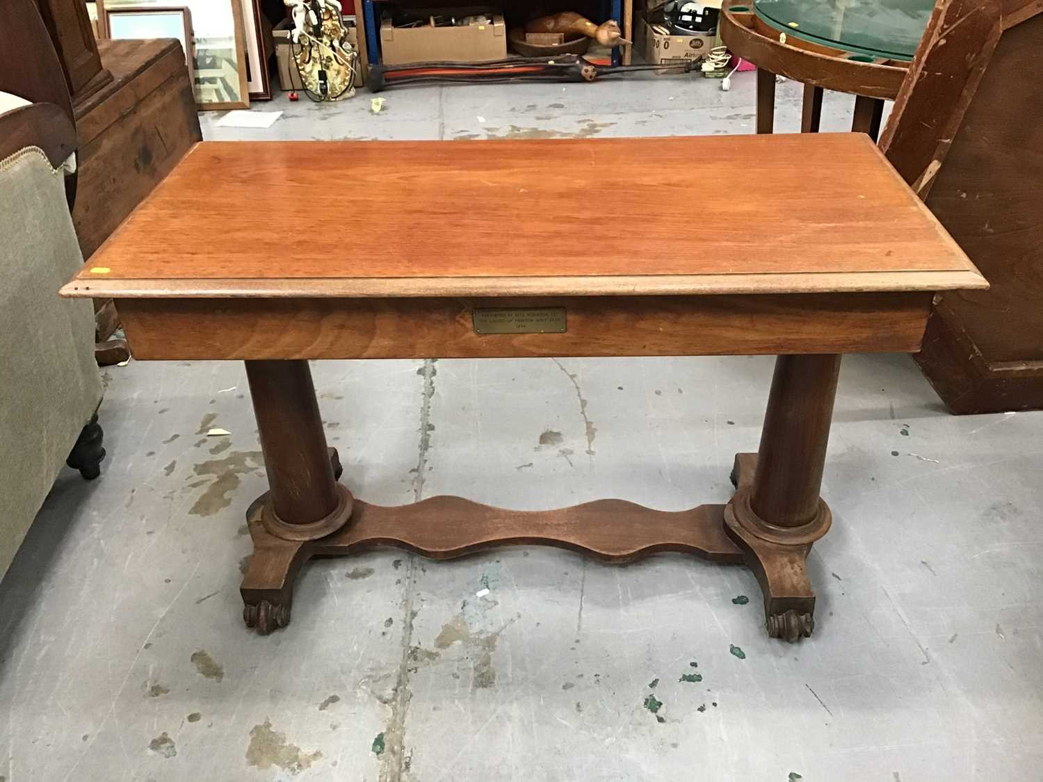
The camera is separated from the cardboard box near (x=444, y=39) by 449 centimeters.
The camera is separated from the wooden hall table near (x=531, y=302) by 152 centimeters.
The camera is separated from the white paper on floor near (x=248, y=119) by 412 centimeters.
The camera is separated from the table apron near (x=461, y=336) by 155 centimeters.
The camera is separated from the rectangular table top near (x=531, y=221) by 162 centimeters.
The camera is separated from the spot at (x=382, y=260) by 153 centimeters.
